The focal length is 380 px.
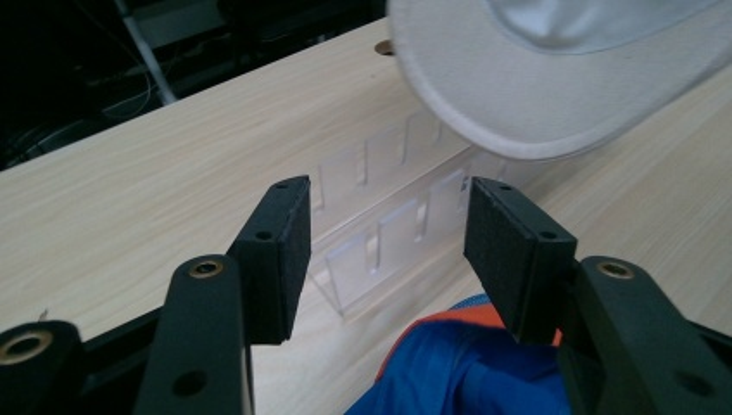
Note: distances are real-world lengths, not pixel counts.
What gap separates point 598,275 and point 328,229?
23.2 cm

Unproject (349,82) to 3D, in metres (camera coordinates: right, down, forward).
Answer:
(-0.020, -0.149, 0.446)

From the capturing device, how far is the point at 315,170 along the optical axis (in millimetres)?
347

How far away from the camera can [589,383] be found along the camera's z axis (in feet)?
0.226

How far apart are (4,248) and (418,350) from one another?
1.158 feet

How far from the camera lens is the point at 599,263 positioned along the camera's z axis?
0.075 m

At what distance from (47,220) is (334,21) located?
1.283 m

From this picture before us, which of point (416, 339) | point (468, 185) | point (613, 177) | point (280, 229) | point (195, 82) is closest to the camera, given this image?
point (280, 229)

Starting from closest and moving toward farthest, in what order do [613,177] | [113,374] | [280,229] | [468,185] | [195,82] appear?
[113,374], [280,229], [468,185], [613,177], [195,82]

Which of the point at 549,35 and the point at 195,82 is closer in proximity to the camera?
the point at 549,35

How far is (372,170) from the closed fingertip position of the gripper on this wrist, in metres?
0.182

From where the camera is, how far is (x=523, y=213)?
8.9 cm

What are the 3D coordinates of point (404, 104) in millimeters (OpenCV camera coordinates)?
(42, -112, 406)

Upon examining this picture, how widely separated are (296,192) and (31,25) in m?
1.632

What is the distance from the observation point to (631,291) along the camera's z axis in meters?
0.066

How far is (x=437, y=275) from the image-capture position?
26.3cm

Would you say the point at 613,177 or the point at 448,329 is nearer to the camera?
the point at 448,329

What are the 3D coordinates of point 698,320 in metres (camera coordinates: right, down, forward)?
(0.204, 0.069, 0.228)

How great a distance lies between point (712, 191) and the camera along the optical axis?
295 millimetres

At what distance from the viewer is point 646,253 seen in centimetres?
26.2

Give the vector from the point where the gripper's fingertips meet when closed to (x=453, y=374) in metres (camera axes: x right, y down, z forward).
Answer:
(0.039, 0.088, 0.081)

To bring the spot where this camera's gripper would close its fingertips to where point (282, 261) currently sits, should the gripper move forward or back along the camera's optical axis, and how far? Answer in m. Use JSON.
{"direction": "back", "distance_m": 0.028}

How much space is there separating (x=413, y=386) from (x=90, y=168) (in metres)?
0.378

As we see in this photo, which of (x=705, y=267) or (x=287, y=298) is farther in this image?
(x=705, y=267)

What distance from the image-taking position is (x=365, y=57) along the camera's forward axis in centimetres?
48.4

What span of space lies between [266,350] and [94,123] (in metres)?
1.641

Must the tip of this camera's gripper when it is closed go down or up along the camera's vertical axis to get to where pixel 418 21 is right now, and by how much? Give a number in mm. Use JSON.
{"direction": "up", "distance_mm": 97}
